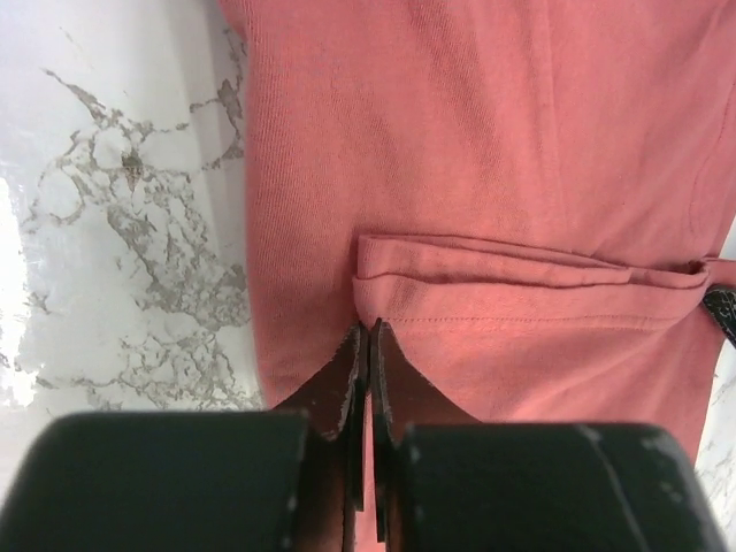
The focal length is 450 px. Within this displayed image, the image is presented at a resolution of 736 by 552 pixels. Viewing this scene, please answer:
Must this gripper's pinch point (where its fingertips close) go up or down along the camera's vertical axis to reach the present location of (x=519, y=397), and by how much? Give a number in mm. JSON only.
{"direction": "down", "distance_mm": 32}

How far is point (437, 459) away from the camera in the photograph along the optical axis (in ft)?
0.10

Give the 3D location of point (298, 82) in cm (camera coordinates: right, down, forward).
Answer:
(-2.0, -5.1, 11.8)

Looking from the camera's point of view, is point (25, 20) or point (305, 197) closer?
point (25, 20)

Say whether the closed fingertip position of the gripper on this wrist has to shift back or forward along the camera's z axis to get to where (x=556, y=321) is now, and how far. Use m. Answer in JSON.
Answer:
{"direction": "forward", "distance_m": 0.040}

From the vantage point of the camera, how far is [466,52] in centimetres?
13.4

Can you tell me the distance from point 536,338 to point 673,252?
0.304 feet

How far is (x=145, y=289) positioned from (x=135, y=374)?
2.5cm

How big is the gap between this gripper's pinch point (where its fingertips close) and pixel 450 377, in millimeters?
46

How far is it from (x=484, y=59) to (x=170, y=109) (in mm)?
92

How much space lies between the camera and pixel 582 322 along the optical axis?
0.20 m

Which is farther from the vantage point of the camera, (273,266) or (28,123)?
(273,266)

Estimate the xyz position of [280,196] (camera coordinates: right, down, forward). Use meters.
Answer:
(-0.026, -0.023, 0.125)

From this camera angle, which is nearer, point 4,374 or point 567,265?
point 4,374

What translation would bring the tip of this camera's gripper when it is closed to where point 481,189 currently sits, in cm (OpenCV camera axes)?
(3.8, -4.9, 0.5)

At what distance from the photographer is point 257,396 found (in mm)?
146

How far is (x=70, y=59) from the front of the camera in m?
0.10

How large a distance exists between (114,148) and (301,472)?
0.10 meters

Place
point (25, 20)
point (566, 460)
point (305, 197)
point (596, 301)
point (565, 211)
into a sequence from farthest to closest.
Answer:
point (596, 301), point (565, 211), point (305, 197), point (25, 20), point (566, 460)

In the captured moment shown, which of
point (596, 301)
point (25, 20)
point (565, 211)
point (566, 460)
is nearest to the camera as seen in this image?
point (566, 460)

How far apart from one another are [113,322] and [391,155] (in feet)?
0.30

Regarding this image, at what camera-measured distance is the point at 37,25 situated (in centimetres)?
9.5

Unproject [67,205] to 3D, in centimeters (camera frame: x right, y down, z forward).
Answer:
(-7.3, -1.7, 10.6)

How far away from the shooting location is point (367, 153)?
0.13 m

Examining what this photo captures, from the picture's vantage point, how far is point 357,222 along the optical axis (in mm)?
139

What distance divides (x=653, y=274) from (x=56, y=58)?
0.23 m

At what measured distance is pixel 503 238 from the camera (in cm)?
16.6
